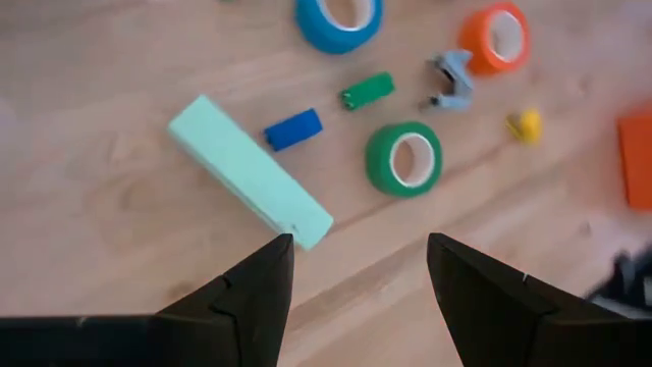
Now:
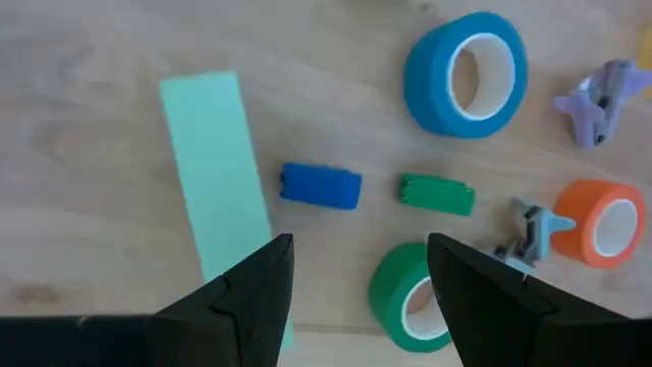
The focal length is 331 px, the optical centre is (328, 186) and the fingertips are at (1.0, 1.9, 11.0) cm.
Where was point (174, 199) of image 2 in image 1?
[218, 193]
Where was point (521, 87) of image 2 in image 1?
out of view
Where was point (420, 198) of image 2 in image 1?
[360, 98]
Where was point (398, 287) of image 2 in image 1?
[381, 158]
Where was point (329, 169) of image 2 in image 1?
[291, 118]
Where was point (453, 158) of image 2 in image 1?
[367, 59]
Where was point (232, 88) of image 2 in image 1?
[210, 101]
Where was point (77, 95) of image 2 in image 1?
[125, 166]
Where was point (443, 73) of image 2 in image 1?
[320, 13]
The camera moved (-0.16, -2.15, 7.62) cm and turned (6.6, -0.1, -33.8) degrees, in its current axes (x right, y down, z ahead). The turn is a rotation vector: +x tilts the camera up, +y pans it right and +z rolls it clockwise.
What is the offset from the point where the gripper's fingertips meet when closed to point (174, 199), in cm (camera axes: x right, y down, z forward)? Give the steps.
Match in image 1: (218, 193)
Lens distortion: small
With the camera's turn undone = (218, 193) rotated by (-6.6, 0.1, 33.8) degrees = (223, 167)
Disparity in x = 223 − 174 = 49 px
Pixels from centre = 223 − 328 = -105 px
Depth = (focal length × move right − pixels from centre × move ahead) / disparity = (331 × (-0.16) − (-105) × 7.62) / 49 = (-52.96 − (-800.1)) / 49 = 747.14 / 49 = 15.2 cm
Right of the camera = (x − centre x) × depth / focal length = (174 − 328) × 15.2 / 331 = -7.1 cm
Down from the camera = (y − centre y) × depth / focal length = (199 − 186) × 15.2 / 331 = 0.6 cm
From the fingertips = (right, down, depth) − fingertips = (-7.1, 0.6, 15.2) − (1.0, 1.9, 11.0) = (-8.1, -1.3, 4.2) cm
Between the fingers? no
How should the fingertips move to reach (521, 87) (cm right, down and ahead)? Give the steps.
Match in image 1: out of view, so can't triangulate
Estimated depth ≈ 17.6 cm
Right of the camera = (x − centre x) × depth / focal length = (521 − 328) × 17.6 / 331 = 10.3 cm
Down from the camera = (y − centre y) × depth / focal length = (87 − 186) × 17.6 / 331 = -5.3 cm
From the fingertips = (right, down, depth) − fingertips = (10.3, -5.3, 17.6) − (1.0, 1.9, 11.0) = (9.3, -7.2, 6.6) cm
Between the fingers? no
